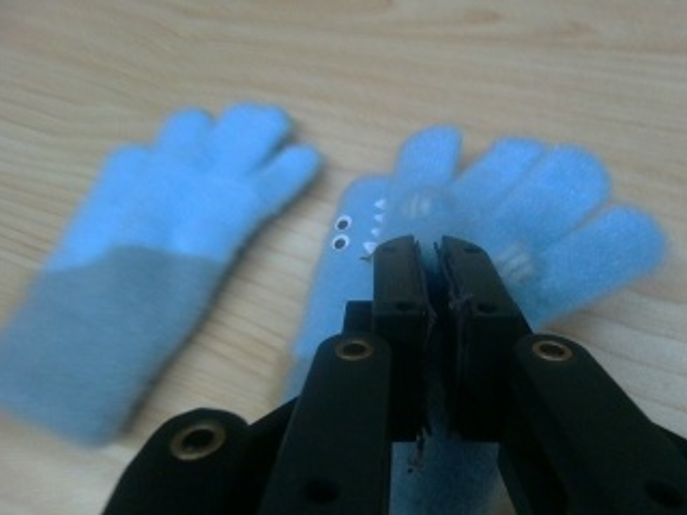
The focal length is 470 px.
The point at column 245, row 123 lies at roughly 0.18 metres from the camera.
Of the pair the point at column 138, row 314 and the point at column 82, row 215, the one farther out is the point at column 82, row 215.
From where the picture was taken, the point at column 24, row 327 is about 0.15 metres away.
